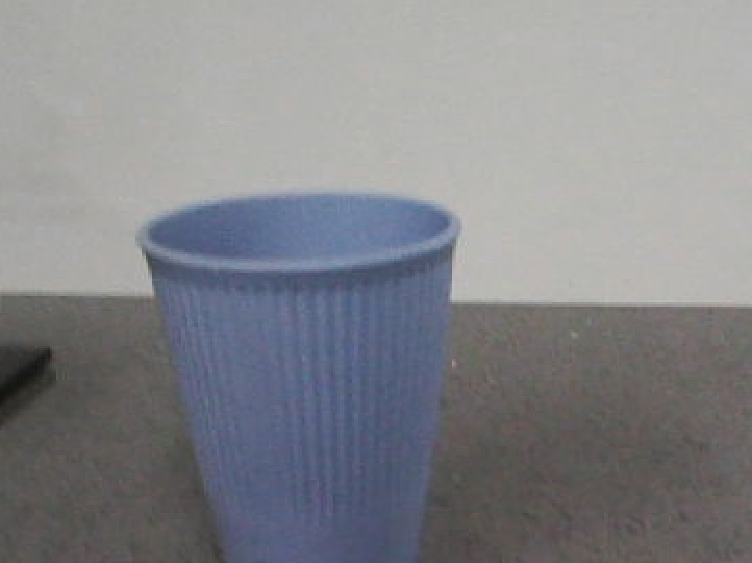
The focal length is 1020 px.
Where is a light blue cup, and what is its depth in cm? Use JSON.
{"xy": [303, 303], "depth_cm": 23.2}
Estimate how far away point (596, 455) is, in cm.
38.0
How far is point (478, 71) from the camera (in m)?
0.513
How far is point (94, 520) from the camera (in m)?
0.337
